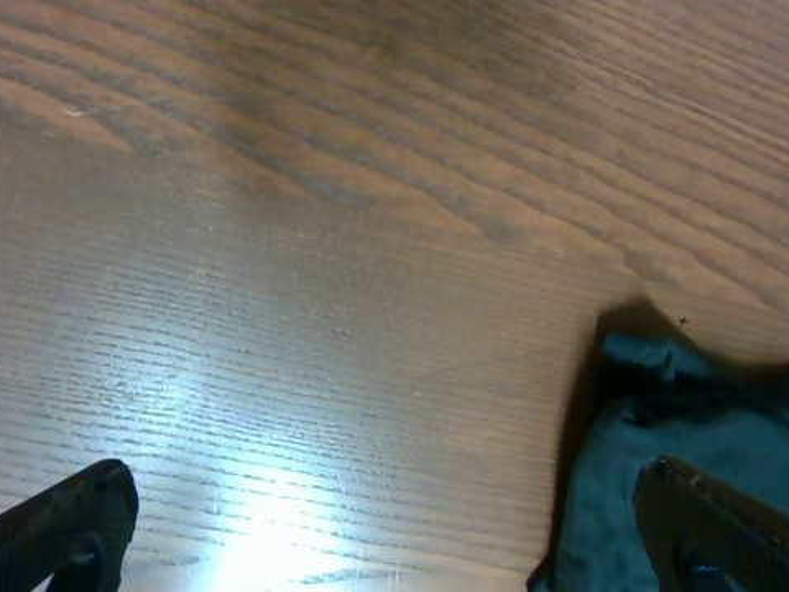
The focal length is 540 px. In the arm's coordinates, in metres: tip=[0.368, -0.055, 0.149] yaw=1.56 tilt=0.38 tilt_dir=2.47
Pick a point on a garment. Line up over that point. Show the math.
Garment: at (753, 421)
Spot straight below the gripper: (302, 317)
Error right in the picture ≈ 0.221 m
Error up in the picture ≈ -0.054 m
Picture right, in the arm's axes = (cos(yaw), sin(yaw)) = (cos(1.56), sin(1.56)) = (0.011, 1.000)
Picture up, in the arm's axes = (-sin(yaw), cos(yaw)) = (-1.000, 0.011)
Move = error right · picture right + error up · picture up = 0.221 · (0.011, 1.000) + (-0.054) · (-1.000, 0.011) = (0.056, 0.220) m
Target = tip + move = (0.368, -0.055) + (0.056, 0.220) = (0.424, 0.165) m
Length of the move = √(0.056² + 0.220²) = 0.227 m
Lined up already (within 0.02 m)? 0.227 ≥ 0.02, so no
